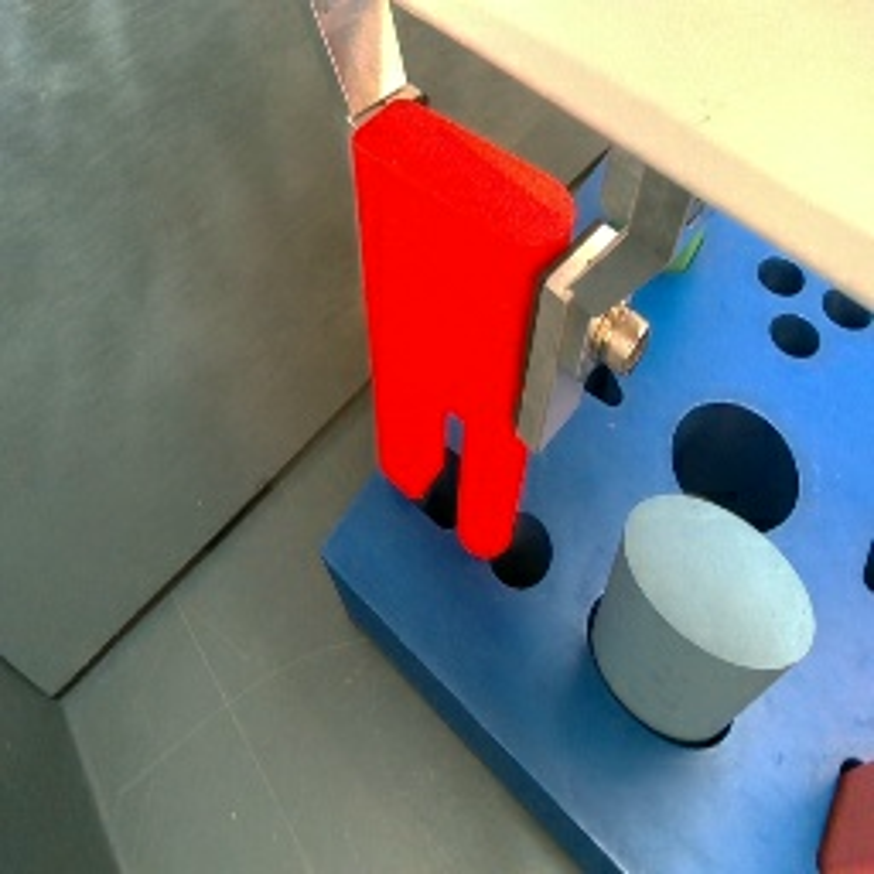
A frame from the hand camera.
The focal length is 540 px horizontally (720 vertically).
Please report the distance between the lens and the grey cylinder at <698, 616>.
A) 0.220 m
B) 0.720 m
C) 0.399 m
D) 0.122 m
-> D
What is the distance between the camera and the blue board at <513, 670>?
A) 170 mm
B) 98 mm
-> A
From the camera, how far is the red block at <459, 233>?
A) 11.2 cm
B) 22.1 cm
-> A
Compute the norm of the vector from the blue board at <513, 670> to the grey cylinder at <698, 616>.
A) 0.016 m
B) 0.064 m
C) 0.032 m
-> B
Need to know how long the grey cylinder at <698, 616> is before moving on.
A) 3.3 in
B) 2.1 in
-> B
